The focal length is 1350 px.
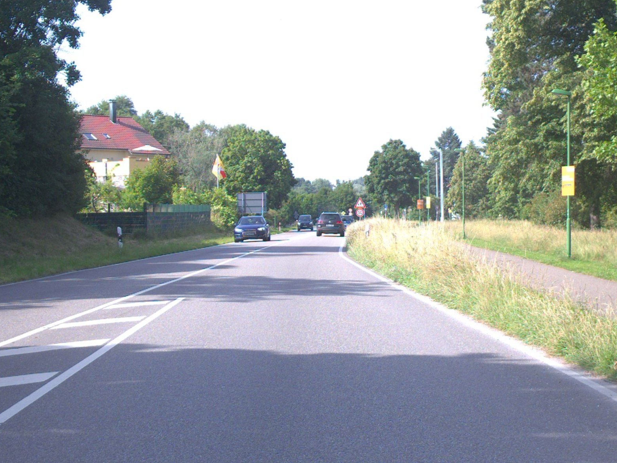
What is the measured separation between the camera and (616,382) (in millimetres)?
12218

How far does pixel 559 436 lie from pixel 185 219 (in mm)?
62473

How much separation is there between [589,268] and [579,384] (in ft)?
72.9

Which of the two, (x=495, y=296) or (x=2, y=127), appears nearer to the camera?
(x=495, y=296)

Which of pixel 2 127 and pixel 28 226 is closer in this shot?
pixel 2 127

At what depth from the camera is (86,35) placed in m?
47.3

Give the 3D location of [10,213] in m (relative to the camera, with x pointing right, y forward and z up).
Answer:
(-10.47, 47.49, 0.62)

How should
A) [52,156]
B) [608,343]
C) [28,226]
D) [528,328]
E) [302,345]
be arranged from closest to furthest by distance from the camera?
[608,343]
[302,345]
[528,328]
[28,226]
[52,156]

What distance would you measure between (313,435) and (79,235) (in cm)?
4346

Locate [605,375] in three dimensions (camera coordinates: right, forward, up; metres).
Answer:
(2.79, 12.63, -1.34)

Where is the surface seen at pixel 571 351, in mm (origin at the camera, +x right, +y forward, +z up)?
(2762, 14148, -1254)

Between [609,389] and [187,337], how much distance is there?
578cm

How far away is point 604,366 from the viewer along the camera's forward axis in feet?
42.4

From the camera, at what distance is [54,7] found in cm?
4582

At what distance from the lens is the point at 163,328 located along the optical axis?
16980mm

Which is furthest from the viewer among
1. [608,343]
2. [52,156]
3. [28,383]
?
[52,156]

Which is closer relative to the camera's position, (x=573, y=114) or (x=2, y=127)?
(x=2, y=127)

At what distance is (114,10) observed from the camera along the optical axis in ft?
160

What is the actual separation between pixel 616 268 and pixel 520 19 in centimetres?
2136

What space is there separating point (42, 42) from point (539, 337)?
33706mm

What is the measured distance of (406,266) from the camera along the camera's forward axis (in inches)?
1233

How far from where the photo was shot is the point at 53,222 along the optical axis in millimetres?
51459

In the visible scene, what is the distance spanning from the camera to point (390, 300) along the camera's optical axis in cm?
2319
